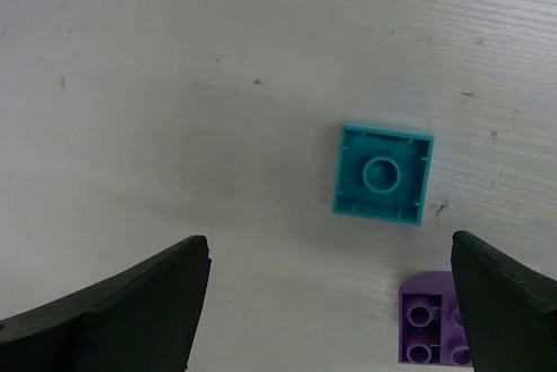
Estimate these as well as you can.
(1) Does the small square teal plastic brick at 384,163 come before or after the image centre in a left-to-right scan?
Solution: after
(2) The small square teal plastic brick at 384,163 lands on which side, left or right, if the image is flipped top-to-bottom?
Solution: right
